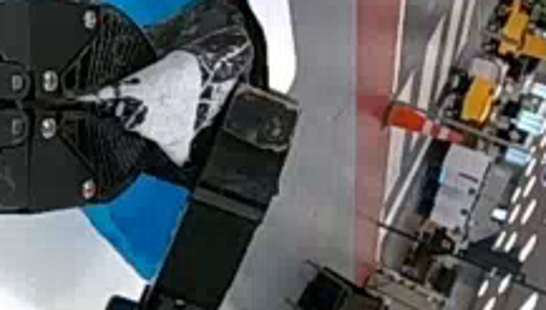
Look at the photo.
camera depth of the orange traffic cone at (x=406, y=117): 5.02 meters.
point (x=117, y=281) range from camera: 0.65 meters.
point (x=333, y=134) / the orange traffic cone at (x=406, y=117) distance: 1.34 meters.
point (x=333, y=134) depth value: 3.97 meters.
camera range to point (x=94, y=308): 0.63 meters.
